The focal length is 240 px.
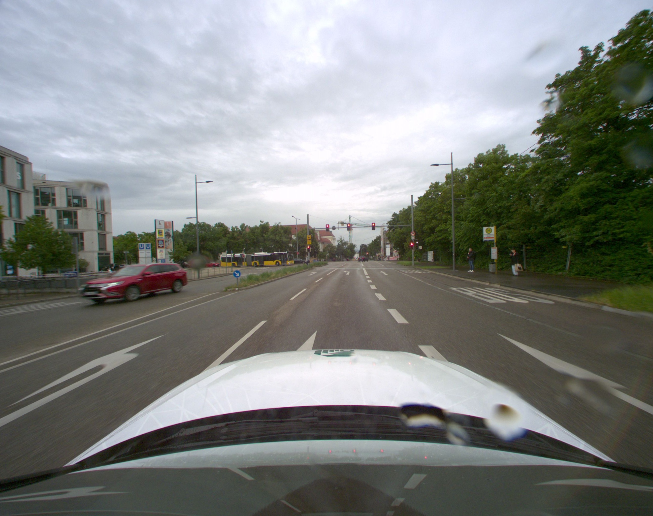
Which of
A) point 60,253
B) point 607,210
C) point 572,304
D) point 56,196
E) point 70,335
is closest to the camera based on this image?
point 70,335

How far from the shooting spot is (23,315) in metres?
8.69

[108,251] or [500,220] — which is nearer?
[500,220]

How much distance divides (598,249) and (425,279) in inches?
334

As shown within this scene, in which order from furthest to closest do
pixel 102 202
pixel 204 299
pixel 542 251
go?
pixel 102 202 > pixel 542 251 > pixel 204 299

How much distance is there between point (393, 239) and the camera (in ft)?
219

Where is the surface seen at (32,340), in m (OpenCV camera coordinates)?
(-6.59, 1.83, 5.38)

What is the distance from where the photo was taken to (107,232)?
50.6 meters

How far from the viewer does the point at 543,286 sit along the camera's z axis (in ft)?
33.5

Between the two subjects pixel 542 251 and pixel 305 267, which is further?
pixel 305 267

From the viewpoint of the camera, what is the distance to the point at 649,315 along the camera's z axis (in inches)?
231

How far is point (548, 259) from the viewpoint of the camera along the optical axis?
16141 millimetres

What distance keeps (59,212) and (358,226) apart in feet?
179

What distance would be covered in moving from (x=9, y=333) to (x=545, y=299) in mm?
16059

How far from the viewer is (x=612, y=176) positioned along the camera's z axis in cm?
1155

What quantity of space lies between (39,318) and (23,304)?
5665 millimetres

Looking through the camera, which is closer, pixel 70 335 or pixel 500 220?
pixel 70 335

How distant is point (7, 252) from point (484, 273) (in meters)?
40.5

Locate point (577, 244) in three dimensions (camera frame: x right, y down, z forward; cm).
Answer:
(1381, -70, 1369)

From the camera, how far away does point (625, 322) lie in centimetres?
555

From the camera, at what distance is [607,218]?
11.5 meters

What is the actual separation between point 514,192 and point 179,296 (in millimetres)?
23880

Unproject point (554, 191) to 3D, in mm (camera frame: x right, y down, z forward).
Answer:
(13419, -3833, 14685)
